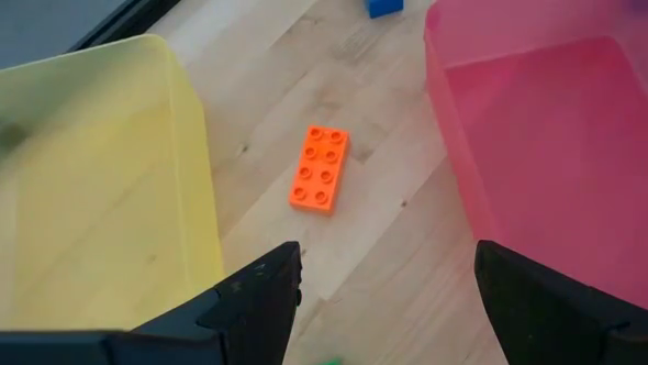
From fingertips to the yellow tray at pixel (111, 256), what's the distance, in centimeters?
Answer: 25.9 cm
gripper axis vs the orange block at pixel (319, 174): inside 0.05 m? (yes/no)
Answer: yes
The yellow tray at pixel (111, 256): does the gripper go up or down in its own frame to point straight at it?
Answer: down
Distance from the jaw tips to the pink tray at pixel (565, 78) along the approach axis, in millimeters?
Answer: 212 mm
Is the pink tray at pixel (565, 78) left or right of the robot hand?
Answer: right
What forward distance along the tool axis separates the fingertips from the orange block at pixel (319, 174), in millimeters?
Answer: 155 mm
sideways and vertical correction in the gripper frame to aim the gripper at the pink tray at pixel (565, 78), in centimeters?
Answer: 16.3 cm to the right; 5.1 cm up
